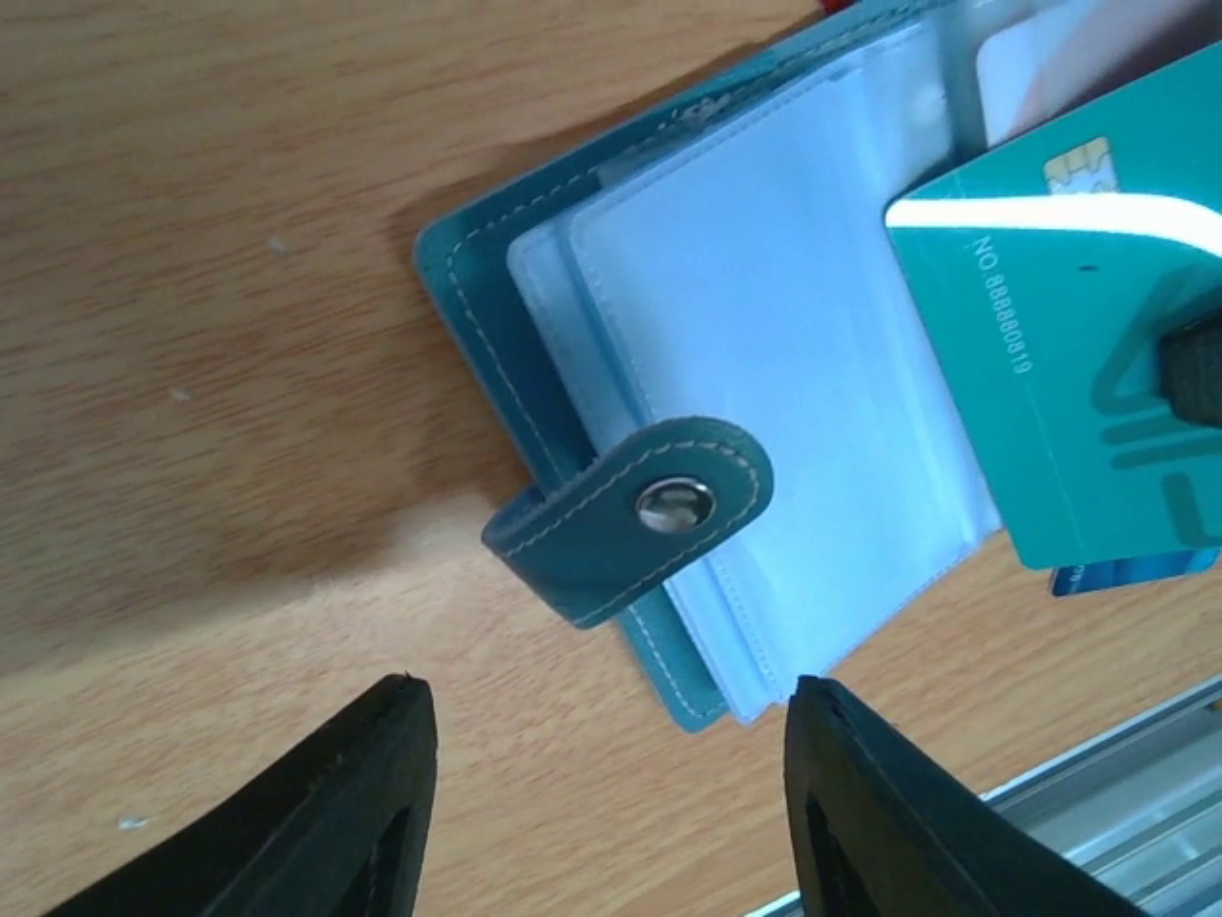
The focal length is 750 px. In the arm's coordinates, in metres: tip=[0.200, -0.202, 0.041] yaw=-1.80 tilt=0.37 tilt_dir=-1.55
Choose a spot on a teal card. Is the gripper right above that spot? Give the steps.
Teal card: pixel (1058, 253)
Going straight down, the gripper lands at: (566, 636)
Error right in the image ≈ 0.078 m
Error up in the image ≈ 0.054 m
Image right, in the arm's axes = (cos(yaw), sin(yaw)) = (cos(-1.80), sin(-1.80)) = (-0.227, -0.974)
Image up, in the arm's axes = (-sin(yaw), cos(yaw)) = (0.974, -0.227)
Move = error right × image right + error up × image up = 0.078 × (-0.227, -0.974) + 0.054 × (0.974, -0.227) = (0.035, -0.088) m
Target = tip + move = (0.200, -0.202) + (0.035, -0.088) = (0.235, -0.290) m
Length of the move = √(0.035² + (-0.088)²) = 0.095 m
Lined up (within 0.02 m)? 0.095 ≥ 0.02, so no
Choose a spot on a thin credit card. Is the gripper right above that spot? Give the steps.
Thin credit card: pixel (1066, 583)
Going straight down, the gripper lands at: (566, 636)
Error right in the image ≈ 0.124 m
Error up in the image ≈ -0.022 m (measured in the arm's xy plane; from this camera angle, the point appears above the landing spot)
Image right, in the arm's axes = (cos(yaw), sin(yaw)) = (cos(-1.80), sin(-1.80)) = (-0.227, -0.974)
Image up, in the arm's axes = (-sin(yaw), cos(yaw)) = (0.974, -0.227)
Move = error right × image right + error up × image up = 0.124 × (-0.227, -0.974) + (-0.022) × (0.974, -0.227) = (-0.050, -0.116) m
Target = tip + move = (0.200, -0.202) + (-0.050, -0.116) = (0.150, -0.318) m
Length of the move = √((-0.050)² + (-0.116)²) = 0.126 m
Lined up (within 0.02 m)? 0.126 ≥ 0.02, so no
